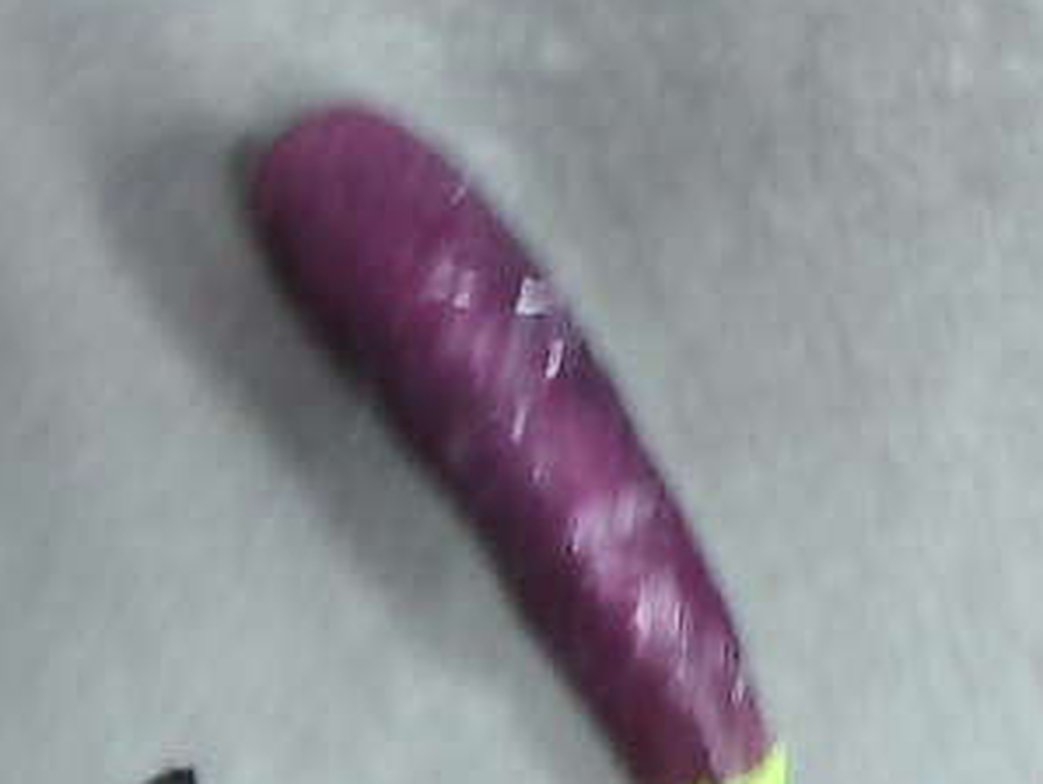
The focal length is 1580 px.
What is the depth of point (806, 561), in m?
0.348
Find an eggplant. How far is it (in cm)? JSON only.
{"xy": [512, 495], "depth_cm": 28.3}
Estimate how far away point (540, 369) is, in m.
0.288
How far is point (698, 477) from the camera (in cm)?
34.1
